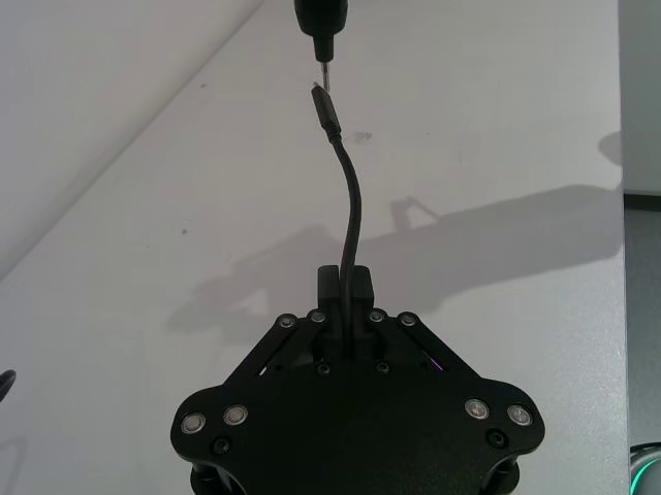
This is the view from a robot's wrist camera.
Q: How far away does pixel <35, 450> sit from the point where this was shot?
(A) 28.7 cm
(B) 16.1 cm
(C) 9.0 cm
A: (A) 28.7 cm
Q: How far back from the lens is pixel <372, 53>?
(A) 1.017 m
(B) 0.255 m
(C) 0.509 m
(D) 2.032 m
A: (C) 0.509 m
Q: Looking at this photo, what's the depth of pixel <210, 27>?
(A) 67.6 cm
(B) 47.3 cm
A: (A) 67.6 cm
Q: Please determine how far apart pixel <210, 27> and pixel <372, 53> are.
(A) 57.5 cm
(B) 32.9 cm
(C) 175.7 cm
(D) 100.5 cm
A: (B) 32.9 cm
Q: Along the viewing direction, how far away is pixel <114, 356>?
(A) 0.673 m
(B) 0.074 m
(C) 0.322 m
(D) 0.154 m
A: (C) 0.322 m
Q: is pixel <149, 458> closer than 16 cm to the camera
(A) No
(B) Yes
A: (A) No
